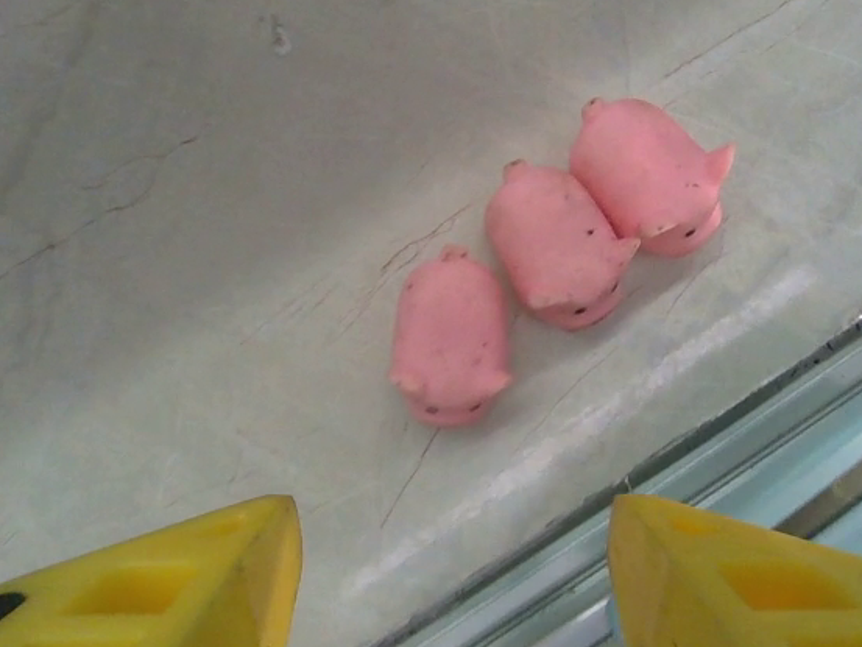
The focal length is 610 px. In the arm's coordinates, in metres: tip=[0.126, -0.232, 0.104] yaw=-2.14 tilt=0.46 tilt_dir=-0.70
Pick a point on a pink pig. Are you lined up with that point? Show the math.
Pink pig: at (653, 181)
Where the gripper would land: (435, 428)
Gap right in the image: about 0.055 m
Gap up in the image: about 0.064 m
Image right, in the arm's axes = (cos(yaw), sin(yaw)) = (cos(-2.14), sin(-2.14)) = (-0.539, -0.842)
Image up, in the arm's axes = (-sin(yaw), cos(yaw)) = (0.842, -0.539)
Move = gap right * image right + gap up * image up = 0.055 * (-0.539, -0.842) + 0.064 * (0.842, -0.539) = (0.024, -0.081) m
New position = tip + move = (0.126, -0.232) + (0.024, -0.081) = (0.150, -0.313) m
Length of the move = sqrt(0.024^2 + (-0.081)^2) = 0.084 m
Lined up (within 0.02 m)? 0.084 >= 0.02, so no
